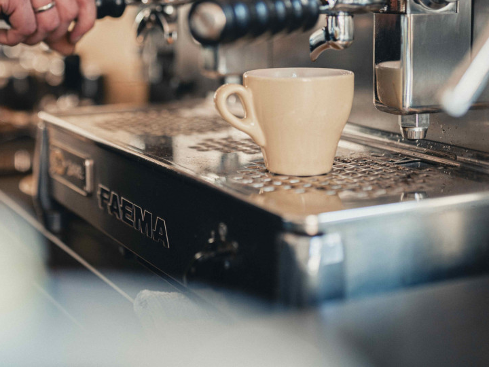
Q1. what depth is the beige ceramic cup at 292,115 at
Answer in cm. Return JSON.
A1. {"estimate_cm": 70.5}

Q2. what depth is the point at 236,272 at
Answer in cm. Return JSON.
A2. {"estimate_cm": 67.2}

Q3. what depth is the point at 60,187 at
Answer in cm. Return JSON.
A3. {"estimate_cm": 92.6}

Q4. what depth is the point at 297,228 at
Answer in cm. Return JSON.
A4. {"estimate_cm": 62.8}

Q5. what depth is the point at 73,144 at
Answer in cm. Return JSON.
A5. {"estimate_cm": 90.4}

Q6. Roughly how far is the point at 60,187 from the beige ceramic cup at 292,115 in the actual scene, in cm? Return JSON.
A6. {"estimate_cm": 29.2}

Q7. How far do you reckon the point at 236,272 is from the point at 73,144, in cm? Return JSON.
A7. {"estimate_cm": 27.0}

